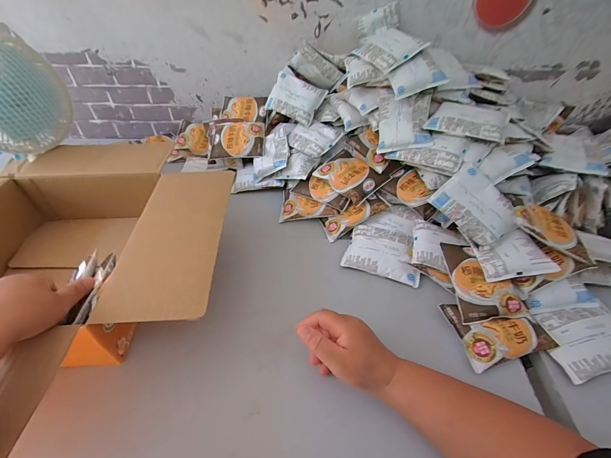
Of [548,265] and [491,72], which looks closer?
[548,265]

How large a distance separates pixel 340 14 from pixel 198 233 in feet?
1.899

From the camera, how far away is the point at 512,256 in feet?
1.484

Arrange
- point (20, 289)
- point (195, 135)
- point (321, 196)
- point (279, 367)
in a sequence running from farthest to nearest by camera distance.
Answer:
1. point (195, 135)
2. point (321, 196)
3. point (279, 367)
4. point (20, 289)

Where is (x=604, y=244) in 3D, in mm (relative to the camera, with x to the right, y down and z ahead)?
(504, 26, 510)

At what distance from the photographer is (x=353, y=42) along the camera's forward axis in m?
0.709

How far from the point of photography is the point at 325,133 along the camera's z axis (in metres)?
0.652

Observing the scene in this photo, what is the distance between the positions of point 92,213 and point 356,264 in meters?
0.539

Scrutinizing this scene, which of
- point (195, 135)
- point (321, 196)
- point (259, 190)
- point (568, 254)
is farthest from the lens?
point (195, 135)

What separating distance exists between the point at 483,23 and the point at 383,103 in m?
0.331

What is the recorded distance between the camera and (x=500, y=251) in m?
0.469

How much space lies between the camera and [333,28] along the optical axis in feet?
2.262

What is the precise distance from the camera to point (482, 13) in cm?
66.4

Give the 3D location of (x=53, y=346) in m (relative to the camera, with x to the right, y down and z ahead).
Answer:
(-0.265, 0.123, 0.319)

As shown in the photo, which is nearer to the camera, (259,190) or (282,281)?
(282,281)

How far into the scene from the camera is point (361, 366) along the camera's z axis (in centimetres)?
34.4

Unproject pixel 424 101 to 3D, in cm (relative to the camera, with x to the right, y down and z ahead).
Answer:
(22.2, -23.8, 56.4)

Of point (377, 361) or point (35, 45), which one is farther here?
point (35, 45)

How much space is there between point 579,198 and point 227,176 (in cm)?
62.0

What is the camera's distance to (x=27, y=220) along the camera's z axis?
57.2 cm

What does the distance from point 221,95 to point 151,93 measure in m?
0.188

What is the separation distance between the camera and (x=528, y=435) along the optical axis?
0.944 ft

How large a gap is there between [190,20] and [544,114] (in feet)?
2.750
